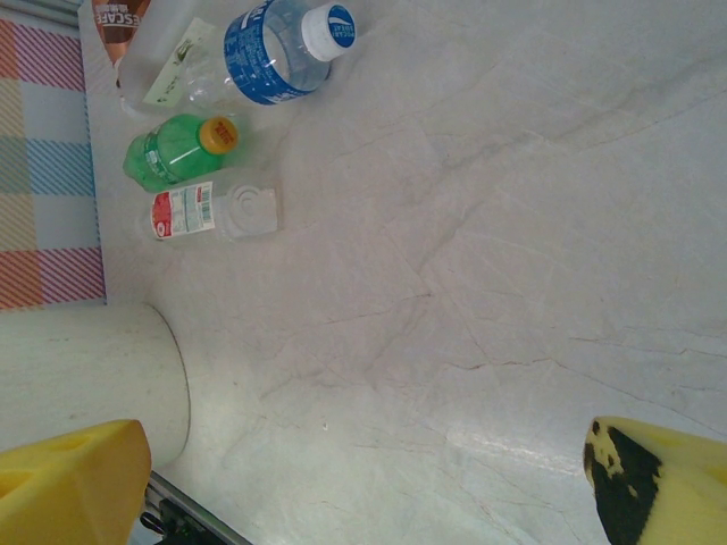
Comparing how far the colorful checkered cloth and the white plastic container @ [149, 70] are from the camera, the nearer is the white plastic container.
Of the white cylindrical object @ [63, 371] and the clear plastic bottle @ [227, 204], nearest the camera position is the clear plastic bottle.
